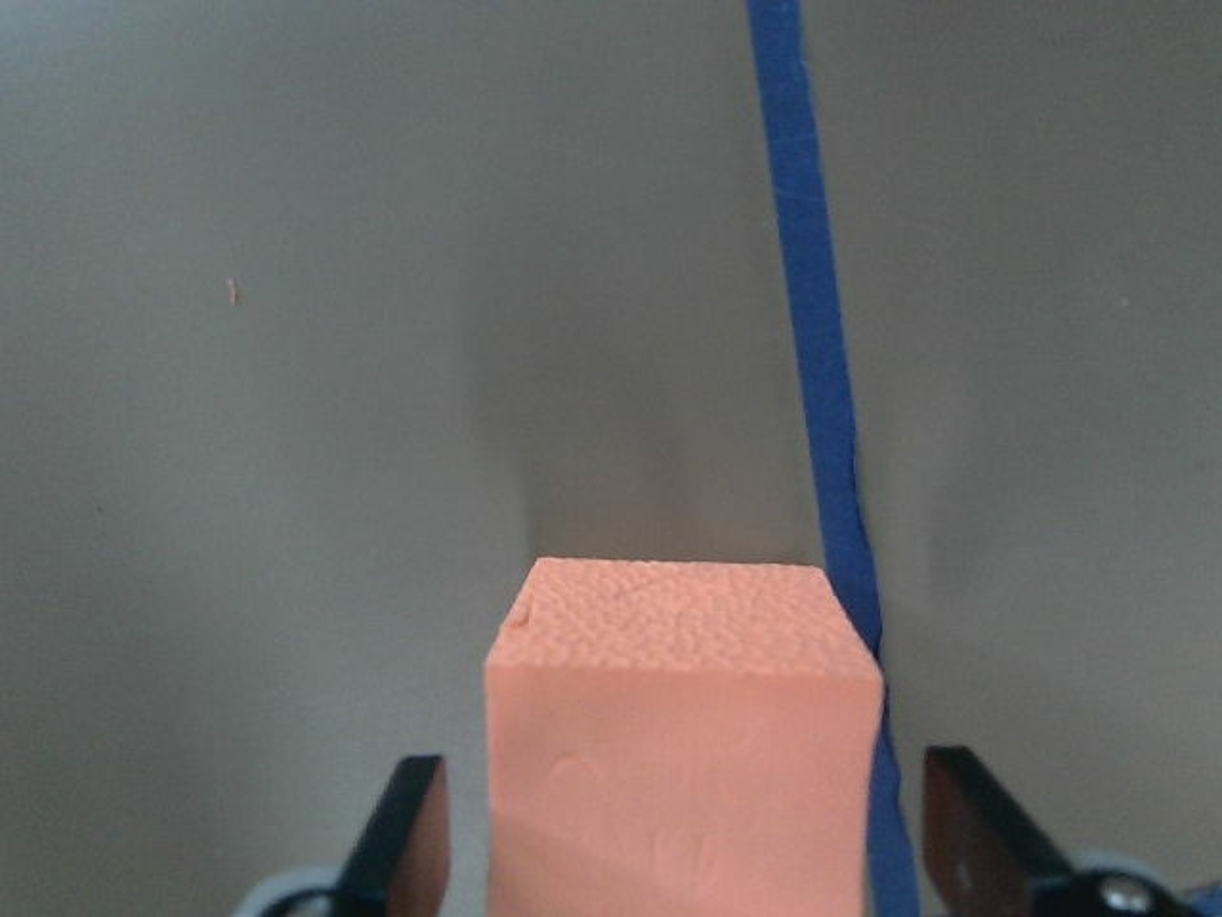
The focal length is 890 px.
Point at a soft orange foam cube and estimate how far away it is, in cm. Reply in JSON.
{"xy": [684, 707], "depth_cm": 12.6}
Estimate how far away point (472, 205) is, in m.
0.176
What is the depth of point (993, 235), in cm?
17.3
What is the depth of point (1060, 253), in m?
0.173
